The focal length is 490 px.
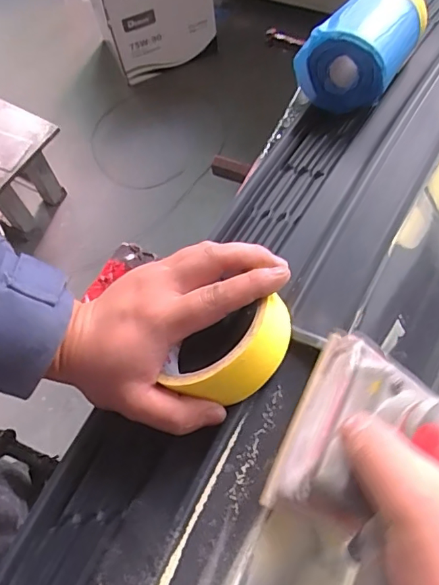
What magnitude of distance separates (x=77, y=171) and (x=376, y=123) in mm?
1210

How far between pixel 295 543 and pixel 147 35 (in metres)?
1.463

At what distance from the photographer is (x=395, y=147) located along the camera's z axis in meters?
0.365

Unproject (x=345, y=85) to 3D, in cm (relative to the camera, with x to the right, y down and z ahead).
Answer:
(10.6, -17.4, 40.7)

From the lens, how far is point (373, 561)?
0.686 feet

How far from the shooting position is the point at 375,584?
0.672 feet

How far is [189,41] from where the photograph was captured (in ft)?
4.798

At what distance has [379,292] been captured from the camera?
0.309 metres

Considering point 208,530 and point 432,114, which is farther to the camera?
point 432,114

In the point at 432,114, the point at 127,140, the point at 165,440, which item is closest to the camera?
the point at 165,440

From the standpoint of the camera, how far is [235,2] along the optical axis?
5.104ft

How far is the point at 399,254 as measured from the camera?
0.319 metres

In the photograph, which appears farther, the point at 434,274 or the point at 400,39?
the point at 400,39

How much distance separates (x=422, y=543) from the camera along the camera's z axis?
17.7 centimetres

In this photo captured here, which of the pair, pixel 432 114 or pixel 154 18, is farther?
pixel 154 18

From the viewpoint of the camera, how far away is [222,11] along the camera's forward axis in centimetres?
159.2

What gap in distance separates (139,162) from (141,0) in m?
0.436

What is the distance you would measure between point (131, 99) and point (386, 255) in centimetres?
143.8

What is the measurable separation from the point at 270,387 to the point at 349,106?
0.852ft

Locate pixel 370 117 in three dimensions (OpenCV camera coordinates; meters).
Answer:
(0.126, -0.145, 0.405)

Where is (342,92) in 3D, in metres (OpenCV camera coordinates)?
(0.104, -0.169, 0.410)

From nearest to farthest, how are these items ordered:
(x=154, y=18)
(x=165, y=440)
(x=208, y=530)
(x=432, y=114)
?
(x=208, y=530), (x=165, y=440), (x=432, y=114), (x=154, y=18)

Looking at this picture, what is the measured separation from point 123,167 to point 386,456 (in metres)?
1.412
